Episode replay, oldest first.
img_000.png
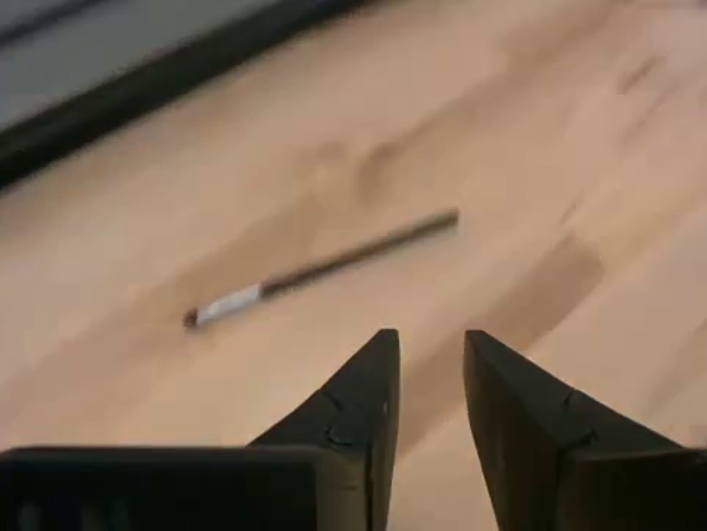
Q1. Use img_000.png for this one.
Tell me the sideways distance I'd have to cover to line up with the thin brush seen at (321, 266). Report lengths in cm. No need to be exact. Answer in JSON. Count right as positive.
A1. {"right_cm": -4}

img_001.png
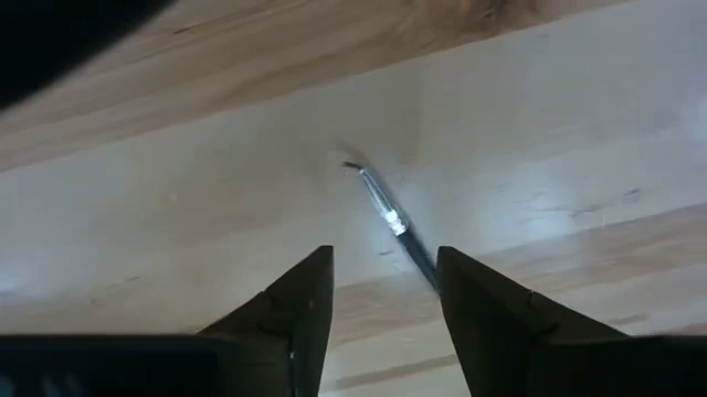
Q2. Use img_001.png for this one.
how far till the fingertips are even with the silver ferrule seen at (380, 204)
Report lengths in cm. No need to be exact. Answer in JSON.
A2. {"estimate_cm": 2}

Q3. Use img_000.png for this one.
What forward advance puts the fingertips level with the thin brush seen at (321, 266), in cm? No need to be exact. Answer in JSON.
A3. {"estimate_cm": 12}

